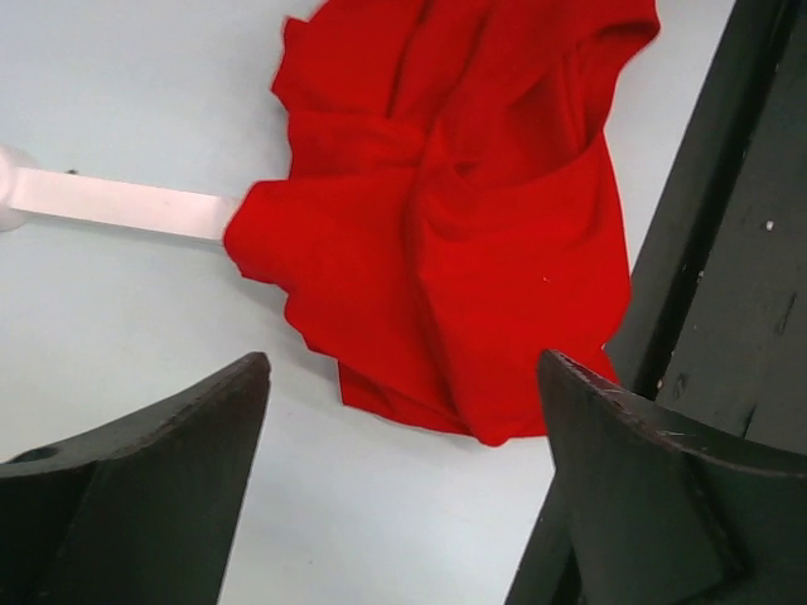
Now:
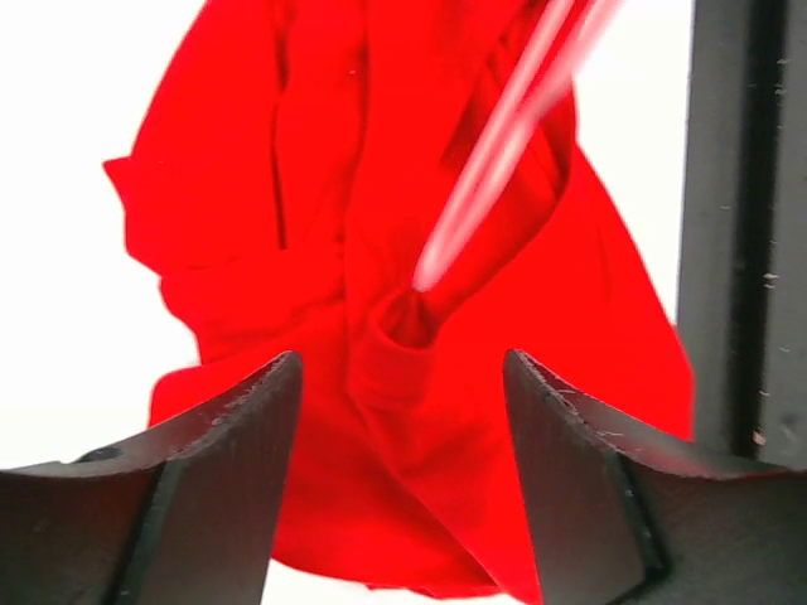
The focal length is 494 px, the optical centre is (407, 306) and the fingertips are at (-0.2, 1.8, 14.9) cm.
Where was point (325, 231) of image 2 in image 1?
[418, 121]
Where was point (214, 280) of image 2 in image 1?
[329, 124]
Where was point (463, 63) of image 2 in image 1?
[547, 50]
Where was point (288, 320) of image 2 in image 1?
[371, 167]
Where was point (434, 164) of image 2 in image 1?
[505, 106]
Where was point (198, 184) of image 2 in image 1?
[343, 57]
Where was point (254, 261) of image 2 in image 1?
[362, 120]
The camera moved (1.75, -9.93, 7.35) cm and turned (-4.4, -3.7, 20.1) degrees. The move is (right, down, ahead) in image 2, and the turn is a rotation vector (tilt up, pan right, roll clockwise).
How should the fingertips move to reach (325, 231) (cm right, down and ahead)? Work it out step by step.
Match in image 1: (418, 121)
Lens distortion: small
Without the rotation = (418, 121) rotated by (4.4, 3.7, -20.1) degrees = (377, 79)
Parallax in y = 79 - 231 = -152 px
Pixels from centre = 79 - 306 = -227 px
Depth = (focal length × move down - pixels from centre × move ahead) / parallax = (494 × (-9.93) - (-227) × 7.35) / (-152) = (-4905.42 - (-1668.45)) / (-152) = -3236.97 / (-152) = 21.3 cm
Right of the camera = (x - centre x) × depth / focal length = (325 - 407) × 21.3 / 494 = -3.5 cm
Down from the camera = (y - centre y) × depth / focal length = (231 - 306) × 21.3 / 494 = -3.2 cm
From the fingertips = (right, down, depth) - fingertips = (-3.5, -3.2, 21.3) - (-0.2, 1.8, 14.9) = (-3.3, -5.0, 6.4) cm
Would closing now pinch that exact spot? no
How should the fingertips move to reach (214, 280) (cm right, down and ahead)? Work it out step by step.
Match in image 1: (329, 124)
Lens distortion: small
Without the rotation = (329, 124) rotated by (4.4, 3.7, -20.1) degrees = (294, 116)
Parallax in y = 116 - 280 = -164 px
Pixels from centre = 116 - 306 = -190 px
Depth = (focal length × move down - pixels from centre × move ahead) / parallax = (494 × (-9.93) - (-190) × 7.35) / (-164) = (-4905.42 - (-1396.5)) / (-164) = -3508.92 / (-164) = 21.4 cm
Right of the camera = (x - centre x) × depth / focal length = (214 - 407) × 21.4 / 494 = -8.4 cm
Down from the camera = (y - centre y) × depth / focal length = (280 - 306) × 21.4 / 494 = -1.1 cm
From the fingertips = (right, down, depth) - fingertips = (-8.4, -1.1, 21.4) - (-0.2, 1.8, 14.9) = (-8.2, -2.9, 6.5) cm
Would closing now pinch that exact spot? no
